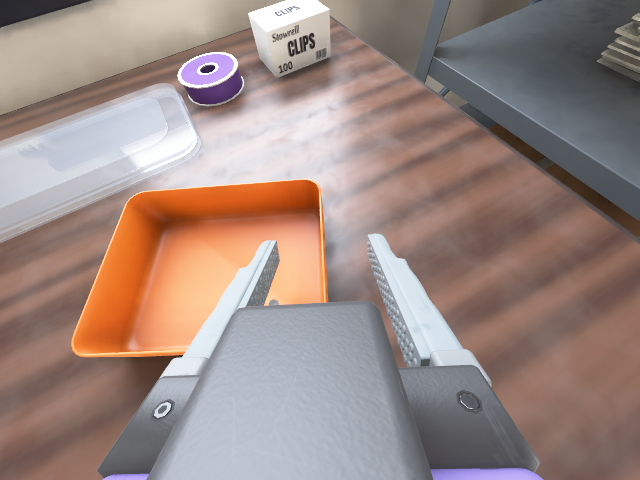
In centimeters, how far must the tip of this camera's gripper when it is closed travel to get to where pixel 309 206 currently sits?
9.2

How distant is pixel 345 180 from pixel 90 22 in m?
0.51

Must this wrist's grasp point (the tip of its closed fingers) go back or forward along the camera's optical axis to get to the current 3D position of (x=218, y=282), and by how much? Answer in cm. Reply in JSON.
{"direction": "forward", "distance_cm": 5.7}

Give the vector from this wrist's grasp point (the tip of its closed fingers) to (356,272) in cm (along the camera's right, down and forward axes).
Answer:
(3.3, 2.5, 5.4)

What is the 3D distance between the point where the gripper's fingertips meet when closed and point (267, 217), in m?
0.11

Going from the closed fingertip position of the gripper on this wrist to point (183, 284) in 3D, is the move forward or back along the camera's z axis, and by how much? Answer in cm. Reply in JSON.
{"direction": "forward", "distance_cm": 5.8}

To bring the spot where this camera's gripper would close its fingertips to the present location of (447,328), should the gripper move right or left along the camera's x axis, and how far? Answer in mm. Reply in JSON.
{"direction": "right", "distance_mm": 42}

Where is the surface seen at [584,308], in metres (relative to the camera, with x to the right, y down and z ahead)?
(0.219, 0.057, 0.195)

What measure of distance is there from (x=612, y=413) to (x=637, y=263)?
133 millimetres

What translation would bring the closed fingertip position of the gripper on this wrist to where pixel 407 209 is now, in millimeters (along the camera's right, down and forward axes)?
(91, -38, 81)

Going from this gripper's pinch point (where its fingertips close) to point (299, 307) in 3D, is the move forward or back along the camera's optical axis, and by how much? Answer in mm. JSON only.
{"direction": "back", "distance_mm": 120}

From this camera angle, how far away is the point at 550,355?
0.598 feet

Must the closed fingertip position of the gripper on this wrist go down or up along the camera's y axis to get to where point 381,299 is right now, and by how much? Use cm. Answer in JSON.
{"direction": "down", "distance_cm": 4.7}

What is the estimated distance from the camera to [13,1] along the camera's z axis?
1.080 feet

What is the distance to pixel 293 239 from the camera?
0.24 metres

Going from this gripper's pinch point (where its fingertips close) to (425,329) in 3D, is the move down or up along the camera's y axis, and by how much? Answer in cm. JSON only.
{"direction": "down", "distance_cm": 2.5}

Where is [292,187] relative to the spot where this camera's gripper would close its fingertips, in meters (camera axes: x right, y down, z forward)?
(-0.028, -0.055, 0.053)

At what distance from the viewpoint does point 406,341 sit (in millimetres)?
84

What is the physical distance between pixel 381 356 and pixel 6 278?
399 millimetres

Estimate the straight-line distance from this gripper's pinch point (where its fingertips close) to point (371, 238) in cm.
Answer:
3.5
